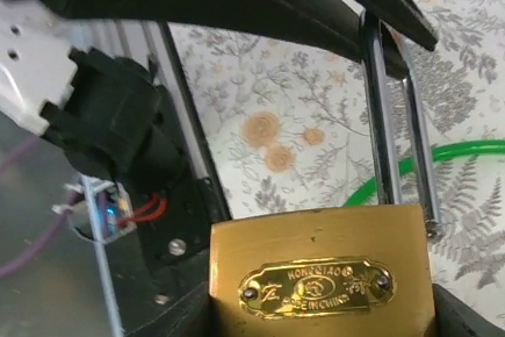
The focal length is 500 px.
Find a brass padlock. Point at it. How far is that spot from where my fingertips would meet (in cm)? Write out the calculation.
Where the fingertips would meet: at (323, 294), depth ≈ 14.9 cm
Brass padlock: at (319, 273), depth ≈ 12.2 cm
Ahead = object depth − fingertip depth = 12.2 − 14.9 = -2.7 cm
Right of the fingertips ≈ -0.1 cm
Down from the fingertips ≈ -0.8 cm
Total distance = √(ahead² + right² + down²) = √((-2.7)² + (-0.1)² + (-0.8)²) = 2.8 cm
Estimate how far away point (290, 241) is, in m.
0.126
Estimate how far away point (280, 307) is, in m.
0.121
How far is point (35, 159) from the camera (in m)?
0.545
